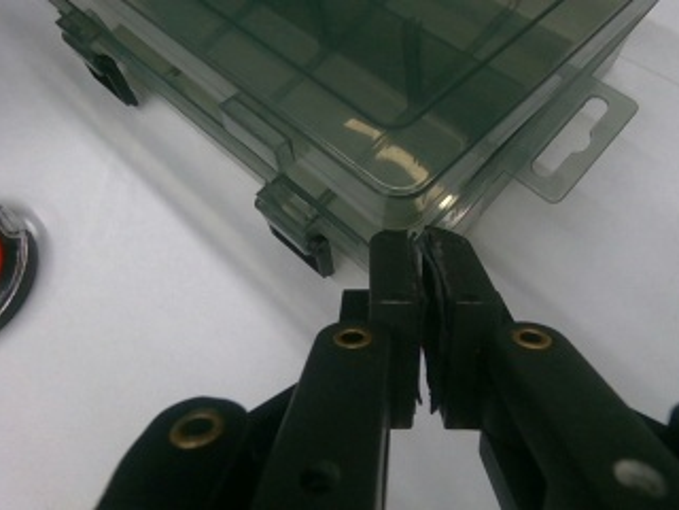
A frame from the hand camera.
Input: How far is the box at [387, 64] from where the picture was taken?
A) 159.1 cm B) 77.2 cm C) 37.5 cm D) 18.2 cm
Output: D
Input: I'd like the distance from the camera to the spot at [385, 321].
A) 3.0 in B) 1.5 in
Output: A
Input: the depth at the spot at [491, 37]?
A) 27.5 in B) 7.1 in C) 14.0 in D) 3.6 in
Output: B
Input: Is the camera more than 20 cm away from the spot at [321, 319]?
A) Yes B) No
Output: B
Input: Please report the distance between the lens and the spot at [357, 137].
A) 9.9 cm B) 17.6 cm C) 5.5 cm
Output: B
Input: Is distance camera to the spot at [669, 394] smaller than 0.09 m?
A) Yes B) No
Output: B
